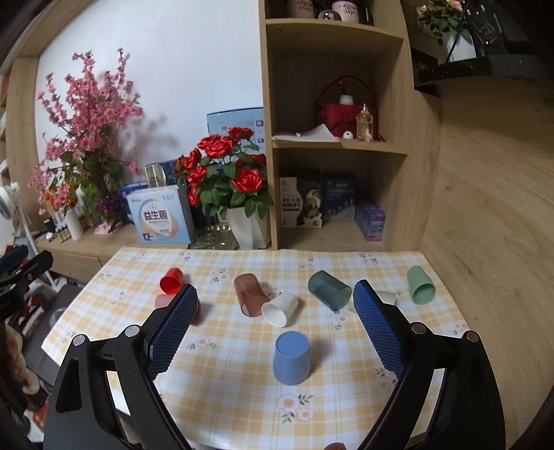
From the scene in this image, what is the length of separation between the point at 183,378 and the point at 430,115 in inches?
36.42

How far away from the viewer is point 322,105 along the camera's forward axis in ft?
2.265

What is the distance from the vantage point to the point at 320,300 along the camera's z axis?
19.61 inches

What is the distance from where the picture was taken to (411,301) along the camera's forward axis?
46.3 centimetres

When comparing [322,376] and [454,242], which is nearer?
[322,376]

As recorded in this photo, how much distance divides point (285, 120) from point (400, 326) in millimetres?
898

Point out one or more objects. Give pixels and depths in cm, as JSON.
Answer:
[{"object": "green cup", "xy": [420, 285], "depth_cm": 43.3}, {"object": "white cup", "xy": [280, 309], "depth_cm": 42.4}, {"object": "dark teal cup", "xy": [329, 290], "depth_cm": 46.5}, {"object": "blue cup", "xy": [292, 357], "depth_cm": 27.6}, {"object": "red cup", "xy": [172, 280], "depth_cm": 54.4}, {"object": "brown cup", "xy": [250, 294], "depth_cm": 45.5}]

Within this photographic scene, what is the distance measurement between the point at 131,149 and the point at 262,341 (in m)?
1.164

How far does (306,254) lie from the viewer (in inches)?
27.44

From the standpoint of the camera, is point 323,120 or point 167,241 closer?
point 323,120

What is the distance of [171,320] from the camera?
83 millimetres

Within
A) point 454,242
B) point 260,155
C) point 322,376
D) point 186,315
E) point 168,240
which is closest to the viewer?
point 186,315

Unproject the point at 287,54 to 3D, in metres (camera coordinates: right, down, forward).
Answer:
(0.056, -0.722, 0.663)

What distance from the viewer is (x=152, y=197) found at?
75.2cm

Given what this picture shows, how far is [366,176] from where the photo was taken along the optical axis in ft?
2.963

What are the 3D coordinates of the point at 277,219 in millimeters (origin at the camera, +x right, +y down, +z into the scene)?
(11, -33, 683)

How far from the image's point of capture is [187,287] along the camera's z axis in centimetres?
10.3

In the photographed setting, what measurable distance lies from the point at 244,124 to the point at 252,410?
910 millimetres
